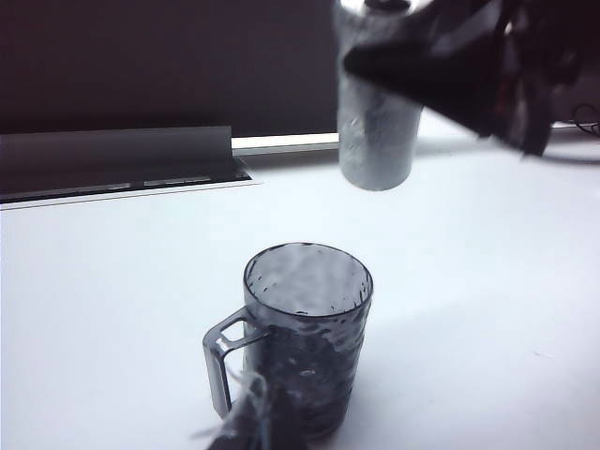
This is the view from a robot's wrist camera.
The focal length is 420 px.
The can seen at (375, 145): left or right of the hand?
Answer:
right
Where does the cup seen at (307, 328) sit laterally compared with the fingertips? Measure in centimetres.
Answer:
right 0.8 centimeters
What's the along-axis gap between the gripper tips and the cup seen at (307, 328)? Measure in centimetres.
Answer:
10.1 centimeters
Estimate how much forward motion is left before the fingertips draw even with the can seen at (375, 145). Measure in centimetres.
Answer:
20.5 centimeters
